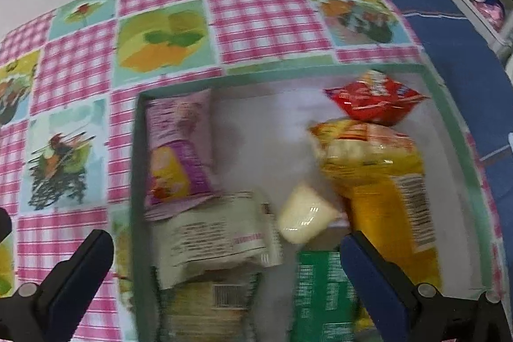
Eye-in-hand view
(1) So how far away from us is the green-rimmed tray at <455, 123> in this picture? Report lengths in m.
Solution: approximately 0.188 m
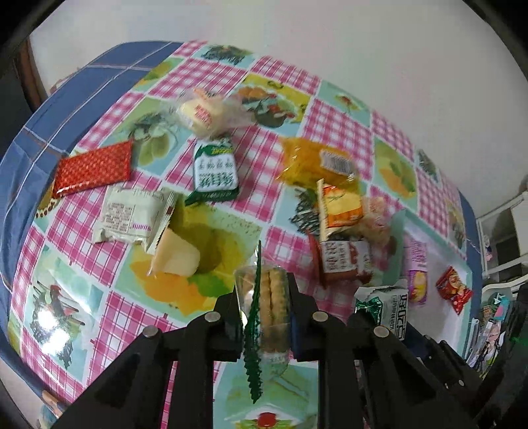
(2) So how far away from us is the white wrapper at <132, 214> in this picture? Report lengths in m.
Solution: approximately 0.156 m
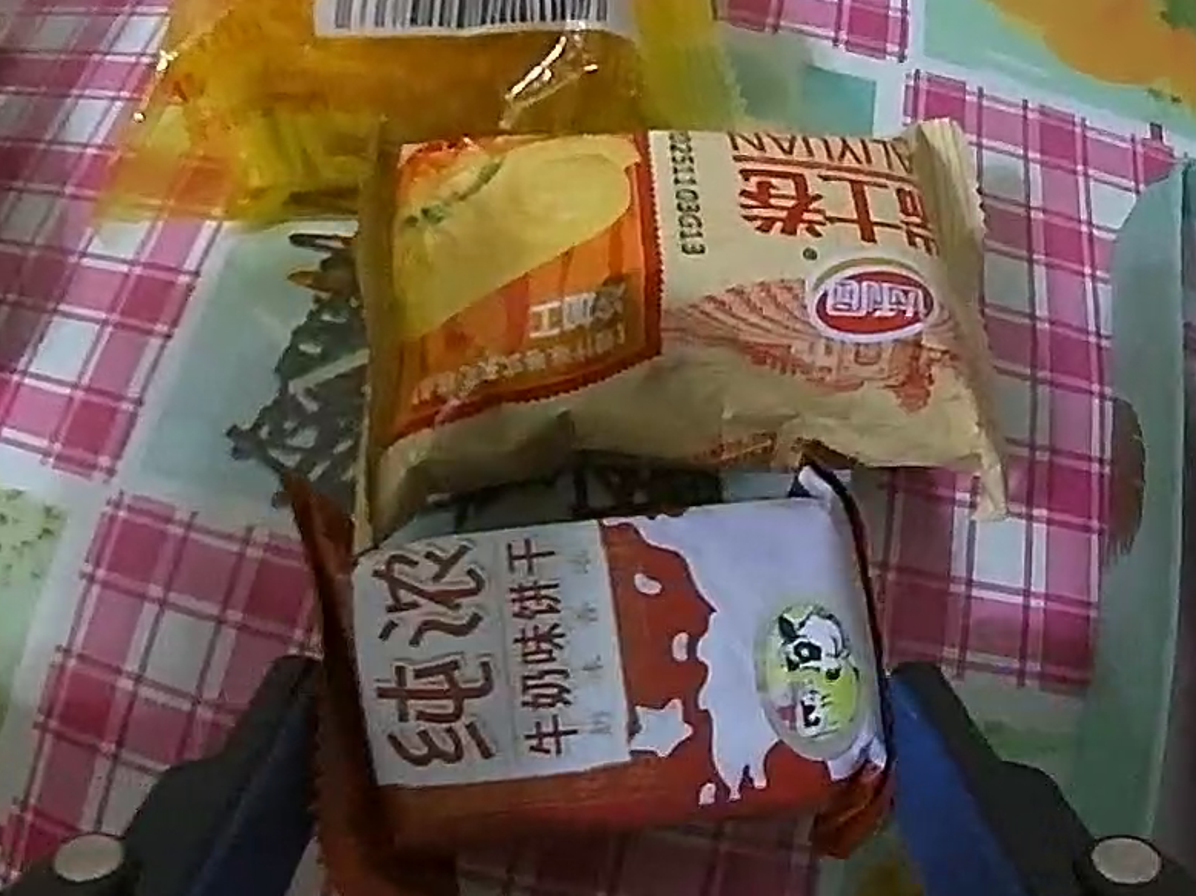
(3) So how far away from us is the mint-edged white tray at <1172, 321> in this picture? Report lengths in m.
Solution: approximately 0.127 m
